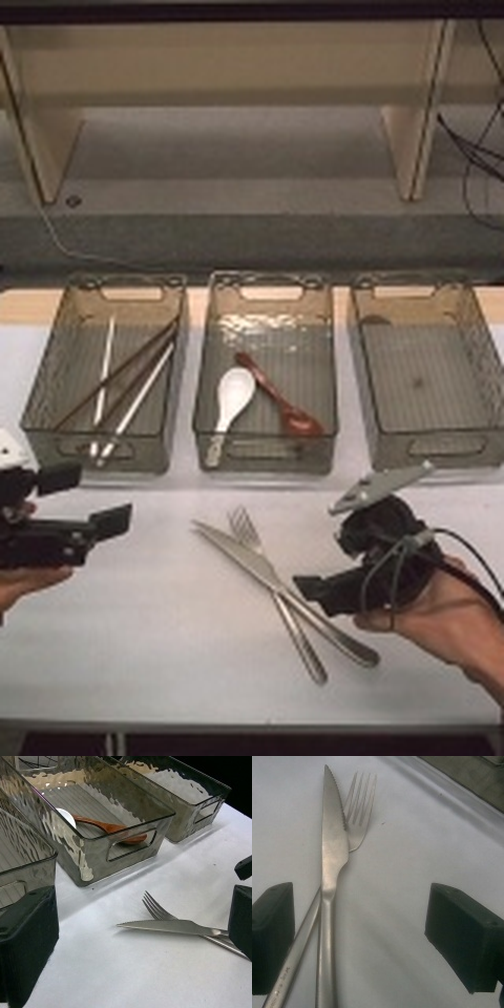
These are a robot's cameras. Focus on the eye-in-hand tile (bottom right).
Looking at the knife near x=331, y=861 and the fork near x=356, y=803, the camera sits closer to the knife.
Between point x=313, y=981 and point x=487, y=825, the more distant from the lens is point x=487, y=825.
Point x=387, y=870 lies at roughly 17.8 centimeters from the camera.
Of point x=442, y=900 and point x=420, y=912, the one with the larger depth is point x=420, y=912.
The distance between the camera and point x=362, y=872 comes out to 17.7 centimeters.
From the viewpoint of this photo, point x=495, y=898 is 17.2 centimeters away.
